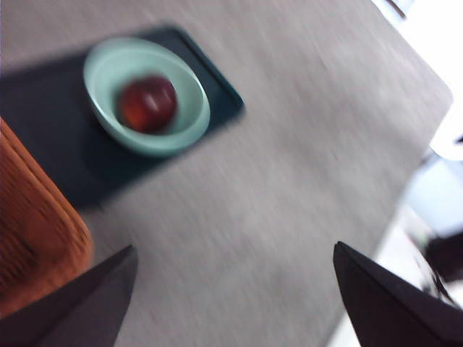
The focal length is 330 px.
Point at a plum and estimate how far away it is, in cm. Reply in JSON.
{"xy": [147, 105], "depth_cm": 34.2}
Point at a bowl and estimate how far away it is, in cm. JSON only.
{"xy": [109, 69], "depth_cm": 35.1}
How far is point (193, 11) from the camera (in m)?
0.521
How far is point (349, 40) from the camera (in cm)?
69.9
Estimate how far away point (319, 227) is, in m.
0.437
